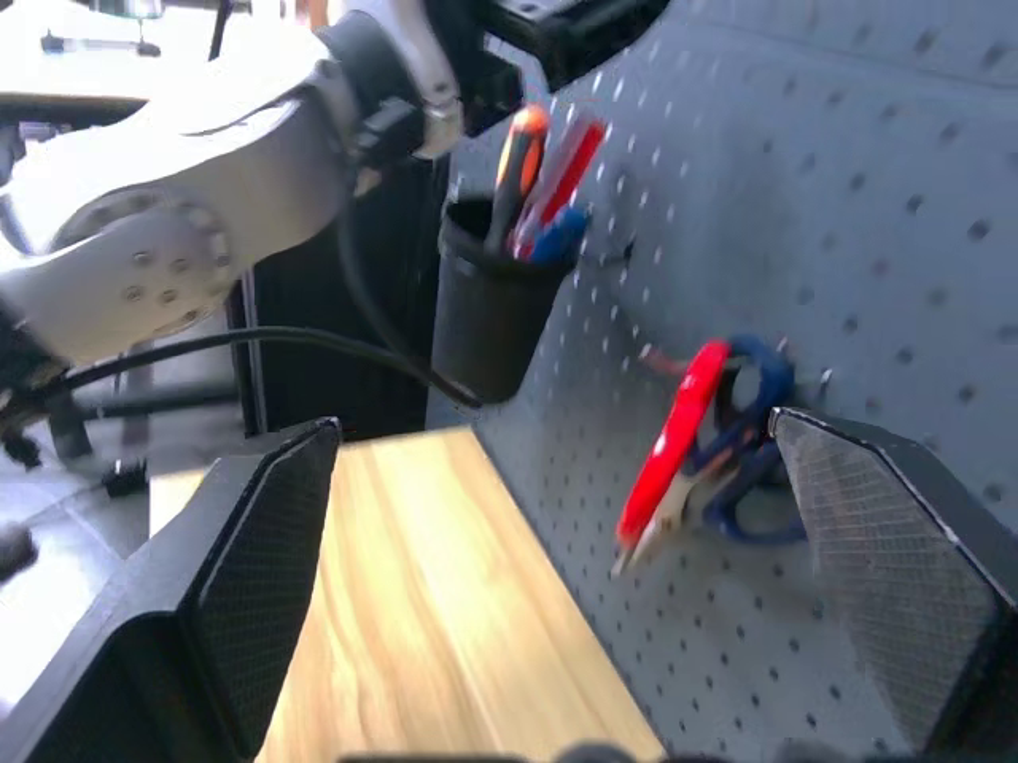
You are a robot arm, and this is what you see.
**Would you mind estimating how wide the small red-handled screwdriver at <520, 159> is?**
roughly 0.8 inches

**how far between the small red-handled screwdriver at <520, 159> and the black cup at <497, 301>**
Just about 3.2 inches.

